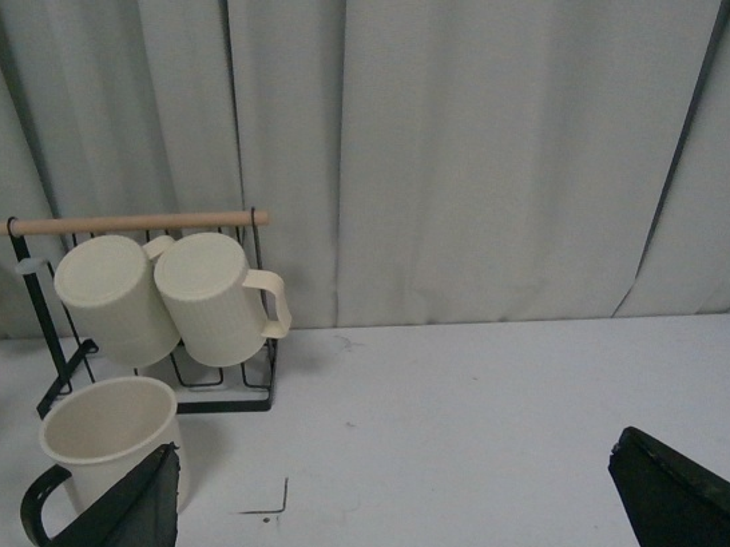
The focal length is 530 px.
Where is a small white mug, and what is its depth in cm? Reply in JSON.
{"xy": [103, 280], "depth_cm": 41.8}
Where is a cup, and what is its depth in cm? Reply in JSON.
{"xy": [206, 281], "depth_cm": 41.9}
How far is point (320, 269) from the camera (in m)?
0.59
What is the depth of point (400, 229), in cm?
55.8
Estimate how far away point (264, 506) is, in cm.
41.8
